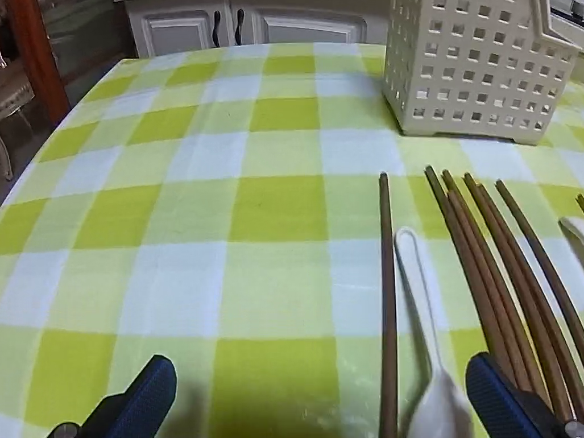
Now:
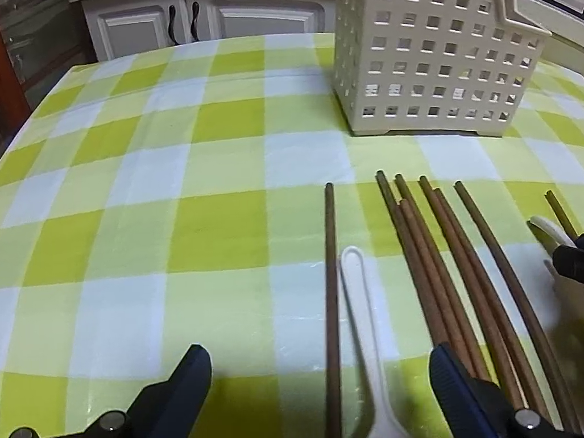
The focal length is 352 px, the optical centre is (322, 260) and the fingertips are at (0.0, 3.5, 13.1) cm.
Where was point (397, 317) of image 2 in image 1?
[447, 291]
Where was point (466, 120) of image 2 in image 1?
[505, 127]
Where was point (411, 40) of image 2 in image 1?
[460, 48]
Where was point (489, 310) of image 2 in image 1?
[528, 290]
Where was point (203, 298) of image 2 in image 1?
[264, 265]
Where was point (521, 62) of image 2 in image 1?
[555, 74]
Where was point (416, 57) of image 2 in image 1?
[463, 64]
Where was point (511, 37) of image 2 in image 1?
[546, 51]
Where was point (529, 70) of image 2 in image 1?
[561, 84]
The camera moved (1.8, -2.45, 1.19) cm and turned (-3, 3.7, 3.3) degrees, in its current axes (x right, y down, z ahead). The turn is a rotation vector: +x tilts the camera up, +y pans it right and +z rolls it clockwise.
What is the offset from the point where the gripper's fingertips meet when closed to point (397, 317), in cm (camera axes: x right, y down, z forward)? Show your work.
Same point in image 1: (447, 291)
Lens distortion: small
Corrected for the turn = (447, 291) rotated by (3, -3.7, -3.3) degrees = (423, 266)
Shift in y = 266 - 317 = -51 px
Pixels from centre = 266 - 260 = 6 px
Depth = (focal length * move down - pixels from centre * move ahead) / shift = (352 * (-2.45) - 6 * 1.19) / (-51) = (-862.4 - 7.14) / (-51) = -869.54 / (-51) = 17.0 cm
Right of the camera = (x - centre x) * depth / focal length = (397 - 322) * 17.0 / 352 = 3.6 cm
Down from the camera = (y - centre y) * depth / focal length = (317 - 260) * 17.0 / 352 = 2.8 cm
Offset = (right, down, depth) - fingertips = (3.6, 2.8, 17.0) - (0.0, 3.5, 13.1) = (3.6, -0.7, 3.9) cm
Between the fingers? no
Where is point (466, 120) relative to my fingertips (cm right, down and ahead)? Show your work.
Same point in image 1: (505, 127)
Lens distortion: too large to triangulate
Depth: about 24.8 cm
Right of the camera: about 11.5 cm
Down from the camera: about -11.2 cm
Offset = (right, down, depth) - fingertips = (11.5, -11.2, 24.8) - (0.0, 3.5, 13.1) = (11.5, -14.7, 11.7) cm
Between the fingers? no
